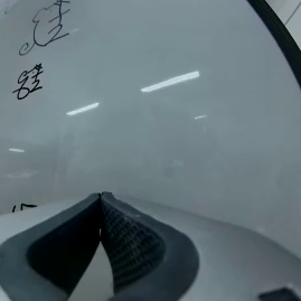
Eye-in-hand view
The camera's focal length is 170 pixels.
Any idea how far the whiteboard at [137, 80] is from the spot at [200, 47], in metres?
~0.064 m
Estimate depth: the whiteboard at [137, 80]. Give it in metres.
~0.138 m
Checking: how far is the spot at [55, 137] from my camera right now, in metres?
~0.141 m
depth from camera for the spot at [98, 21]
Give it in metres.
~0.152 m
